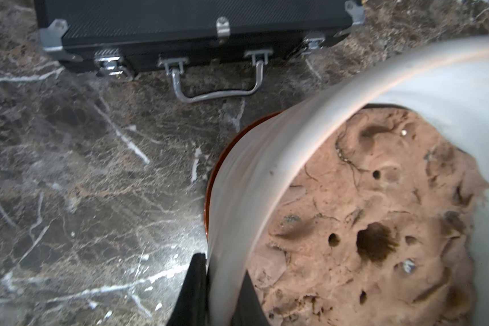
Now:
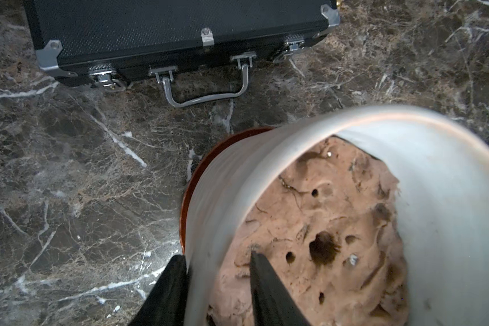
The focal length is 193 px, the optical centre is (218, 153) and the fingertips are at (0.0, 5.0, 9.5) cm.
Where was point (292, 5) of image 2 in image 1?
[315, 0]
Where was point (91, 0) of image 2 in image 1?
out of view
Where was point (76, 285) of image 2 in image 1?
[66, 285]
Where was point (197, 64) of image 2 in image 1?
[208, 58]
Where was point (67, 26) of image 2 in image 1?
[74, 7]
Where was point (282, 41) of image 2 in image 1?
[301, 38]
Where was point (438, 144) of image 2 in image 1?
out of view
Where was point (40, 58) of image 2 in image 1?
[43, 38]
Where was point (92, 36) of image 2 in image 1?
[100, 19]
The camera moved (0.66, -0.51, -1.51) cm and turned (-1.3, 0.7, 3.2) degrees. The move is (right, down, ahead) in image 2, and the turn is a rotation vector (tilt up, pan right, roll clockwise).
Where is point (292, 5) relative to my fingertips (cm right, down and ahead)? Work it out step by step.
Match in image 1: (315, 0)
Lens distortion: small
With the camera's turn undone = (315, 0) rotated by (1.3, -0.7, -3.2) degrees = (305, -12)
Parallax in y = -12 - 5 = -17 px
Pixels from centre = -12 - 153 = -165 px
Depth = (focal length * move down - pixels from centre * move ahead) / parallax = (193 * (-0.51) - (-165) * (-1.51)) / (-17) = (-98.43 - 249.15) / (-17) = -347.58 / (-17) = 20.4 cm
Right of the camera: about 7.9 cm
Down from the camera: about -14.6 cm
From the fingertips = (right, down, depth) - fingertips = (7.9, -14.6, 20.4) - (0.0, 5.0, 9.5) = (7.9, -19.6, 10.9) cm
Between the fingers? no
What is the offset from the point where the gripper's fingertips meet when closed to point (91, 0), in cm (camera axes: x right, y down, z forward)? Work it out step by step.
Match in image 1: out of view, so can't triangulate
Estimated depth: about 17.1 cm
Right of the camera: about -11.3 cm
Down from the camera: about -12.8 cm
From the fingertips = (right, down, depth) - fingertips = (-11.3, -12.8, 17.1) - (0.0, 5.0, 9.5) = (-11.3, -17.8, 7.6) cm
Between the fingers? no
